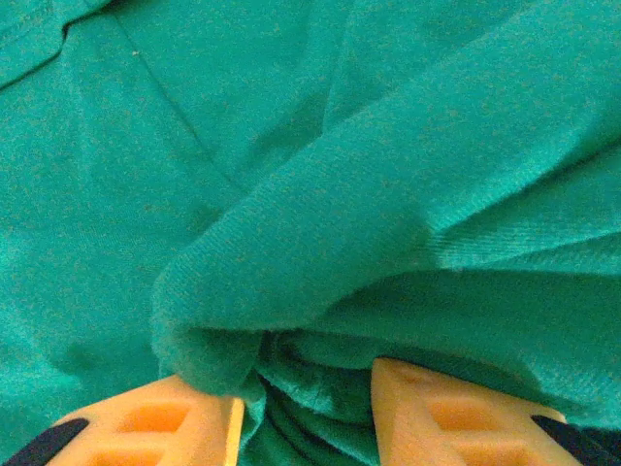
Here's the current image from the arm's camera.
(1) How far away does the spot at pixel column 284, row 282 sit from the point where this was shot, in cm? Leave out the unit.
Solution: 6.1
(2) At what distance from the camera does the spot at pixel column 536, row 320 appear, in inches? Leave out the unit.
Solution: 2.6
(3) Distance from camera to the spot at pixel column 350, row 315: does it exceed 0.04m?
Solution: yep
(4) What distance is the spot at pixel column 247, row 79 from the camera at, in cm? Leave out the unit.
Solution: 15.0
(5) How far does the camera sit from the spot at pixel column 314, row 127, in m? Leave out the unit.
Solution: 0.138
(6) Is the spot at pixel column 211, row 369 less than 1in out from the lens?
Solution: nope
